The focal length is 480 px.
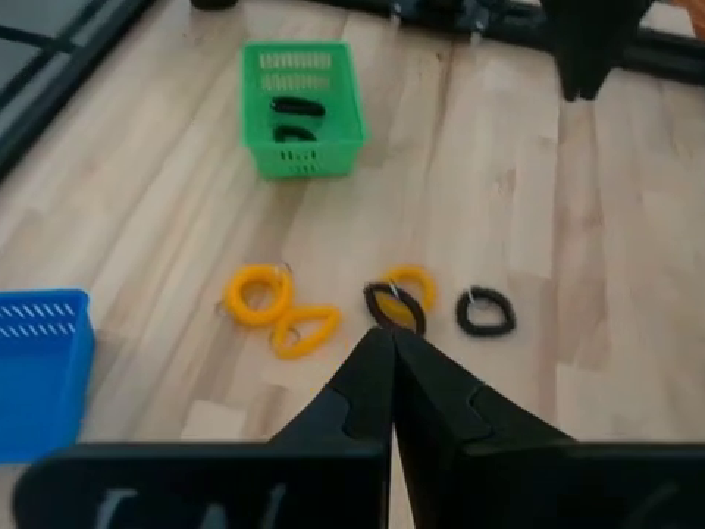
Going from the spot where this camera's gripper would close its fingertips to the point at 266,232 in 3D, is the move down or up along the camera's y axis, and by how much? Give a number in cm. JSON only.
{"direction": "up", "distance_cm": 4.9}

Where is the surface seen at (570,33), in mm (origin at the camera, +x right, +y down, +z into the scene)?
(115, -122, 250)

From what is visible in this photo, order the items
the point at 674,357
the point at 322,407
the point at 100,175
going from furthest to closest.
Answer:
1. the point at 100,175
2. the point at 674,357
3. the point at 322,407

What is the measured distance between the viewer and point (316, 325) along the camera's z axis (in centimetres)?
39.4

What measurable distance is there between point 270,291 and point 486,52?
1.456 feet

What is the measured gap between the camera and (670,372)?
0.402 m

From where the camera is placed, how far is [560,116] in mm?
566

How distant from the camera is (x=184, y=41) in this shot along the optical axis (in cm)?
58.2

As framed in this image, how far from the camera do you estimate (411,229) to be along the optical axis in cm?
45.8

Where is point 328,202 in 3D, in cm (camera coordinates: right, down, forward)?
(-2.4, -6.1, 46.7)

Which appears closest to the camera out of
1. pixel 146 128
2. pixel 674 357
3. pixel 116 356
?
pixel 116 356

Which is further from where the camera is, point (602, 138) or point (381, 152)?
point (602, 138)

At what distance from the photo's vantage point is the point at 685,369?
15.93 inches

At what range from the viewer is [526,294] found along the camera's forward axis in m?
0.430

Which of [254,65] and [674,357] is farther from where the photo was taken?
[254,65]

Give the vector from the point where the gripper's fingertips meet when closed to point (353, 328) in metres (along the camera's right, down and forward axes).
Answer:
(-0.009, 0.033, 0.289)

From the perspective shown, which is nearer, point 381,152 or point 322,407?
point 322,407

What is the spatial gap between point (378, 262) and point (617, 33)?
24.9 centimetres

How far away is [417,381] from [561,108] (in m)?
0.591

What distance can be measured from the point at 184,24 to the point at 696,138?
0.645m

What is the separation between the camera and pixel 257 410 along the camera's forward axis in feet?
1.167

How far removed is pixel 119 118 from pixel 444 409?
53.9 cm

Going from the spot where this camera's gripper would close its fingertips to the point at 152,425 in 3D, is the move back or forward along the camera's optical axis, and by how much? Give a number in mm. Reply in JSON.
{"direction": "forward", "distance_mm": 234}

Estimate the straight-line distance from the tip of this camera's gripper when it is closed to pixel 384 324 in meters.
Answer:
0.289

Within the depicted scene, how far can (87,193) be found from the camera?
44.8cm

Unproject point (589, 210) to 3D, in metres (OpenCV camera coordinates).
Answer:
(0.245, -0.055, 0.491)

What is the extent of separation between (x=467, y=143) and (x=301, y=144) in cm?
20.0
